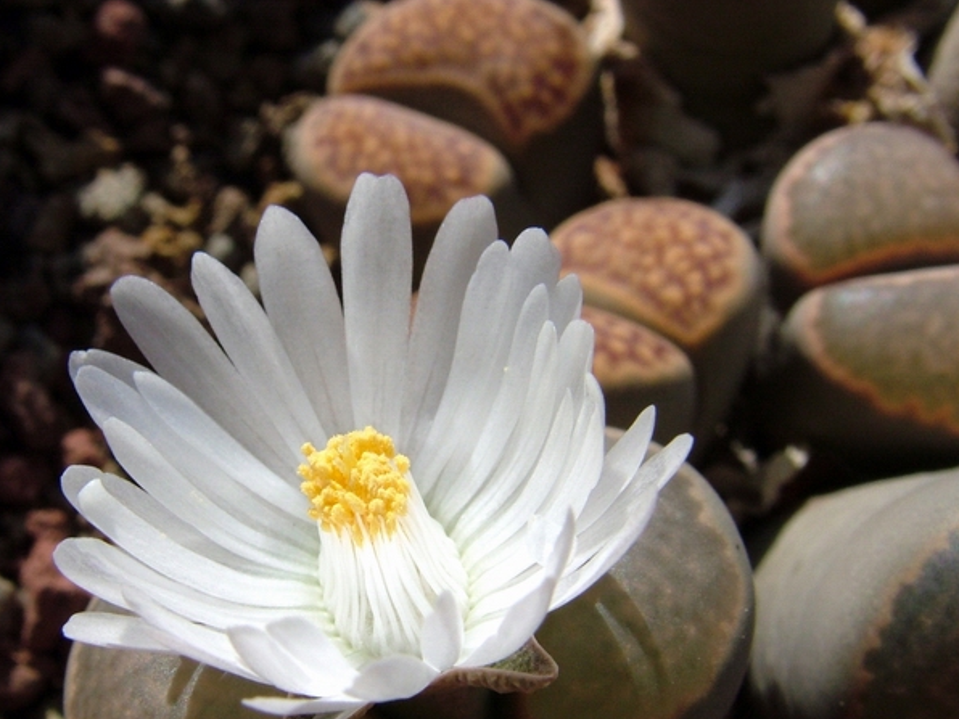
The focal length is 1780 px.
Edge to edge, the flower petal at pixel 375,298 spans 3 millimeters.
A gripper closing on the white flower needs an opening of about 27 millimeters.
